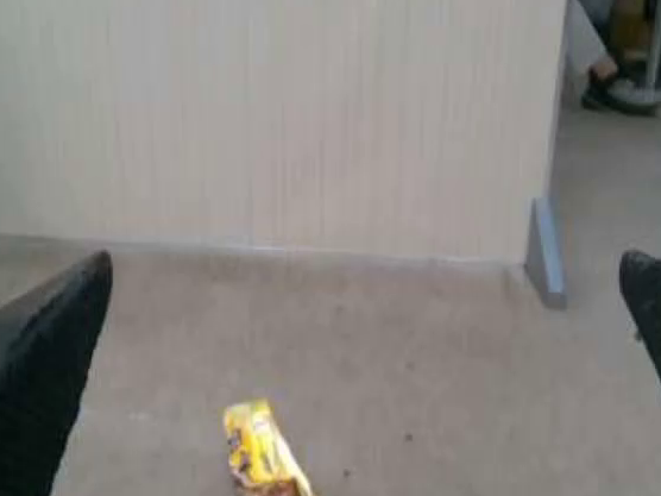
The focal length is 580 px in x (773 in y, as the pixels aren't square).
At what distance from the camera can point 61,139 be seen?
1.147 m

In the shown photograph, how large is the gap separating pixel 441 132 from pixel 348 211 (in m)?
0.211

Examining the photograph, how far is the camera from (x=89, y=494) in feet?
2.128

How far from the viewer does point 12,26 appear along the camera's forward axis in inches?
42.41

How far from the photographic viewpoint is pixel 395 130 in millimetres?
1102

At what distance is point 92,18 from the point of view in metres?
1.064

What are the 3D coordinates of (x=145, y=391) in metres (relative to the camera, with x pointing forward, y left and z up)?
(0.809, 0.262, -0.153)

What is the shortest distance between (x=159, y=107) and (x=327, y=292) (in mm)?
420

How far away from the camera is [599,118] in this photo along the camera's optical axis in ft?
7.276

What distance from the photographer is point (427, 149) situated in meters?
1.111

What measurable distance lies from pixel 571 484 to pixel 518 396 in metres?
0.147

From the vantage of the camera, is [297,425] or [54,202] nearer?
[297,425]

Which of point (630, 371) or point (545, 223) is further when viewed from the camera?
point (545, 223)

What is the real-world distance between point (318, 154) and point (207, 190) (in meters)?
0.232

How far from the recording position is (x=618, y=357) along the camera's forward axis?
912mm

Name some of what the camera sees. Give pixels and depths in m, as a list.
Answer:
- yellow snack wrapper (272, 483): 0.633 m

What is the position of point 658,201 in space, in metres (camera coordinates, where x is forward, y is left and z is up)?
(1.508, -0.834, 0.088)

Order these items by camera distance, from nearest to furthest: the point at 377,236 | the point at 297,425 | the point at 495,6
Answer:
the point at 297,425 → the point at 495,6 → the point at 377,236
